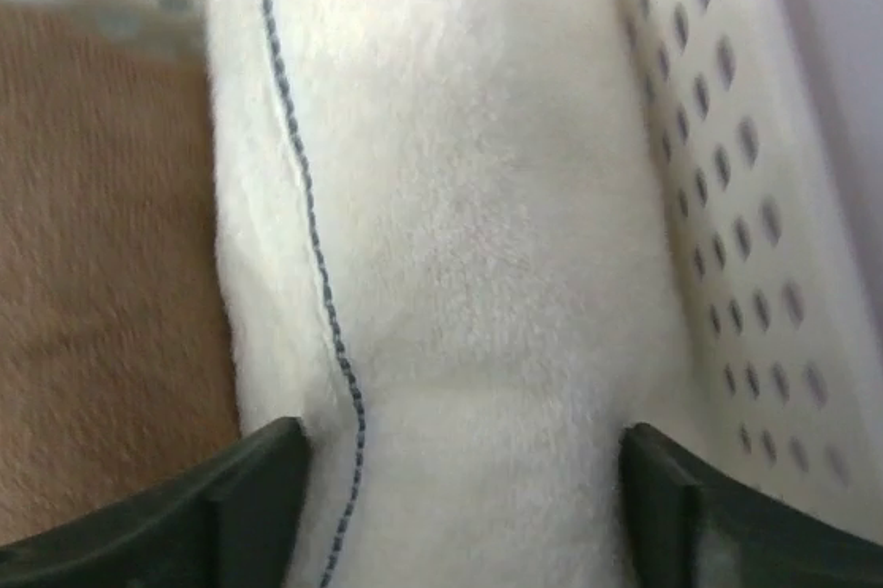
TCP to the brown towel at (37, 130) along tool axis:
0.04 m
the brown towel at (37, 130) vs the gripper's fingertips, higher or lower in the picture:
higher
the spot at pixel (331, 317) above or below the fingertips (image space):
above
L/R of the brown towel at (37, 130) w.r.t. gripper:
left
